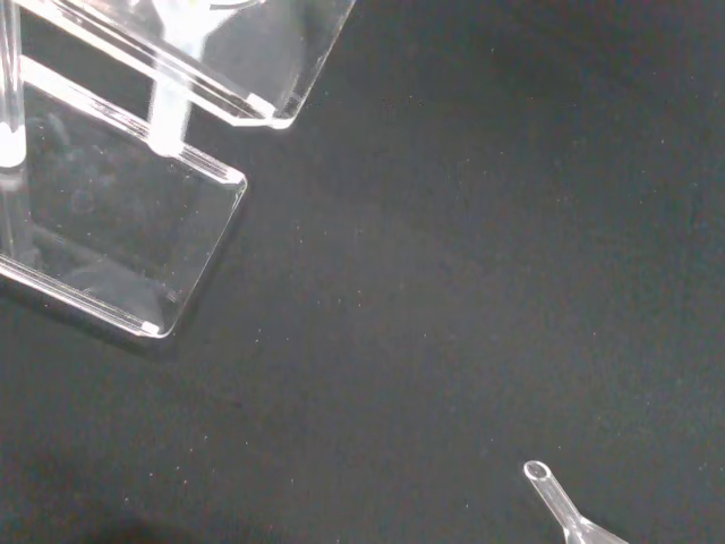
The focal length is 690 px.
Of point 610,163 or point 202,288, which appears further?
point 610,163

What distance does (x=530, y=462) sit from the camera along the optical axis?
363mm

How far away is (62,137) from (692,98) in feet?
1.460

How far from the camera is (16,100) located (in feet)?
0.945

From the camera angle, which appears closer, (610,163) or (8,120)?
(8,120)

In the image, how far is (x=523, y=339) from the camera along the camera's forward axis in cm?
39.2

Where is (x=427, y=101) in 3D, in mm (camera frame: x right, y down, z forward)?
(38, -105, 425)

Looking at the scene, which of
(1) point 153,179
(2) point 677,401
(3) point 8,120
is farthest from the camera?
(2) point 677,401

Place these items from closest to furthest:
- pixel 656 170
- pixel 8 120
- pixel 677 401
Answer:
pixel 8 120
pixel 677 401
pixel 656 170

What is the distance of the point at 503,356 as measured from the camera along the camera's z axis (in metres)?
0.382

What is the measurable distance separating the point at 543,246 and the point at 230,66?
288 millimetres

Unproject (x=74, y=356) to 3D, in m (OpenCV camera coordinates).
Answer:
(-0.124, 0.036, 0.297)

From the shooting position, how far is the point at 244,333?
329 mm

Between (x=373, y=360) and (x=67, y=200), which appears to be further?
(x=373, y=360)

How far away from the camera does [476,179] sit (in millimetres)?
419

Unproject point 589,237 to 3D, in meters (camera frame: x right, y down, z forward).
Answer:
(0.141, -0.023, 0.439)

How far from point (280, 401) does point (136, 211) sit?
0.113 metres

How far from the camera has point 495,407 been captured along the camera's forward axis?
0.369 metres

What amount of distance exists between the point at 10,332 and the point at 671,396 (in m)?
0.359

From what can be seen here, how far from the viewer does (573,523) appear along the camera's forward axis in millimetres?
348

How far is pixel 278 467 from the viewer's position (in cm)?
31.4

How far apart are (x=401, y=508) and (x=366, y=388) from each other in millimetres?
59

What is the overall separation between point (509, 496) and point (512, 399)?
1.99 inches
